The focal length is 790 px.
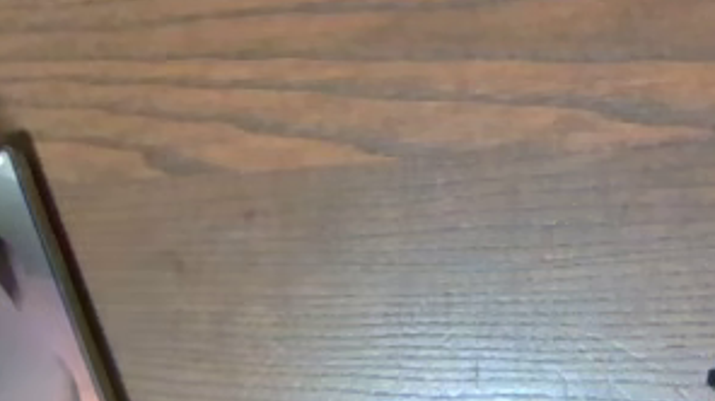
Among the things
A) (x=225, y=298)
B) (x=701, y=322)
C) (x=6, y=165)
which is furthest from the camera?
(x=6, y=165)

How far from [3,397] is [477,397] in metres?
0.206

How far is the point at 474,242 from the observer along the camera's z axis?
276 mm

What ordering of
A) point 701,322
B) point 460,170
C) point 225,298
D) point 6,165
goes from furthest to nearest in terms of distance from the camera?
point 6,165 → point 225,298 → point 460,170 → point 701,322

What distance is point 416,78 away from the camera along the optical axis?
0.920 feet

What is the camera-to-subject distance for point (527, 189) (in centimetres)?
26.9

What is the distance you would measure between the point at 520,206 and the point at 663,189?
0.148ft

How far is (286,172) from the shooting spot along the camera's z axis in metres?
0.299

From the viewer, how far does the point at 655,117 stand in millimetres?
255

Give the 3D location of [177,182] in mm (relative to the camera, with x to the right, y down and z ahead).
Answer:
(-73, -8, 315)

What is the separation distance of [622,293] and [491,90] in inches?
3.10

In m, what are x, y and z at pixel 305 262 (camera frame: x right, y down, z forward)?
(-0.020, 0.023, 0.298)

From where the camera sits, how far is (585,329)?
266 millimetres

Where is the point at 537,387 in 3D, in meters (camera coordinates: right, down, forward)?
(0.059, 0.062, 0.272)

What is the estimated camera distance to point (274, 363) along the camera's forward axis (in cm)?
30.4

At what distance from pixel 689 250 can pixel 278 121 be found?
149 mm

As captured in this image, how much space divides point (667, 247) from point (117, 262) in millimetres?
211

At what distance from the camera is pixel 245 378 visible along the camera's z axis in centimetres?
30.9

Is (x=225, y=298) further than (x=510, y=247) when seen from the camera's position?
Yes

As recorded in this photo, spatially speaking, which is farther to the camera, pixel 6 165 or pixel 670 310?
pixel 6 165

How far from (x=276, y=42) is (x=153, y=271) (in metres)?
0.107

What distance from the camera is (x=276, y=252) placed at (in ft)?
0.991

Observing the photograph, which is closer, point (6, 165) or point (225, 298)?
point (225, 298)
